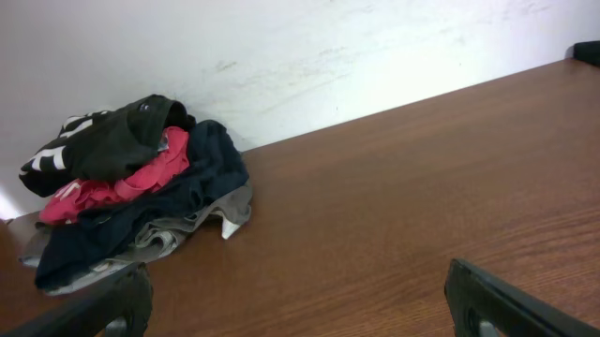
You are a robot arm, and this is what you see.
<question>After a 380 mm push forward along its pointing axis, is the end effector still shy of the black T-shirt at (105, 145)? Reply YES or NO.</question>
<answer>NO</answer>
<question>Determine the left-right offset of the black T-shirt at (105, 145) from the fingertips. Give it in millimeters. Number only. Count right as positive.</question>
<answer>-256</answer>
